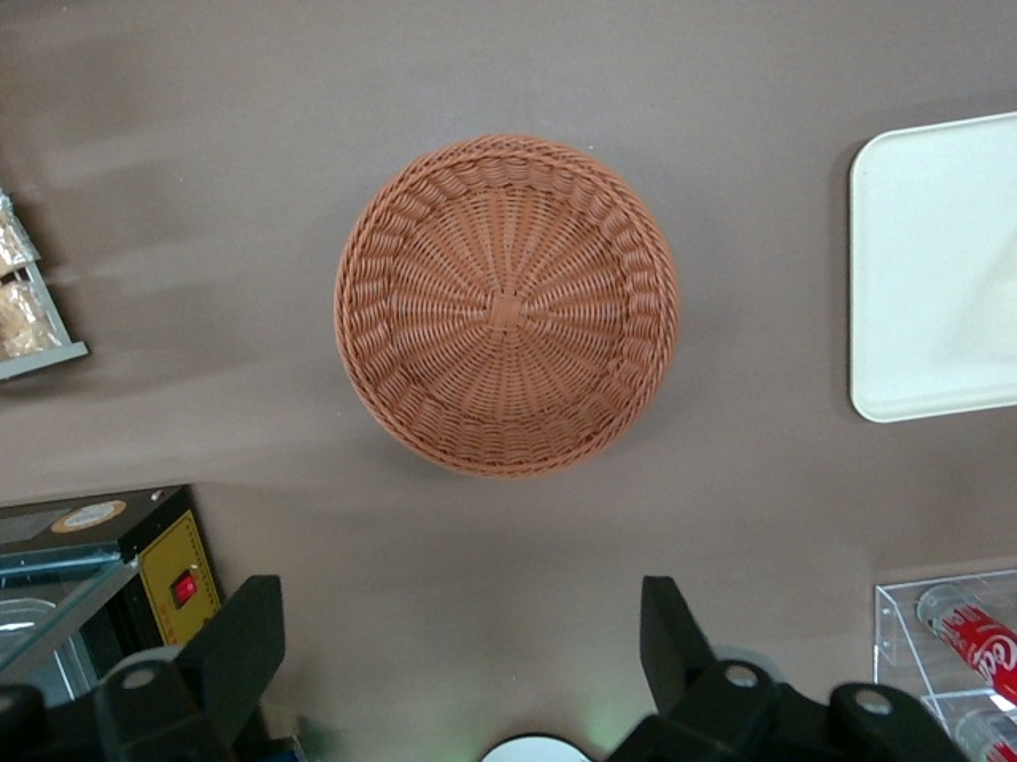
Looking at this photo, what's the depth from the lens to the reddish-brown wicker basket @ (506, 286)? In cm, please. 56.2 centimeters
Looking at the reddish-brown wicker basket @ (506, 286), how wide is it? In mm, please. 287 millimeters
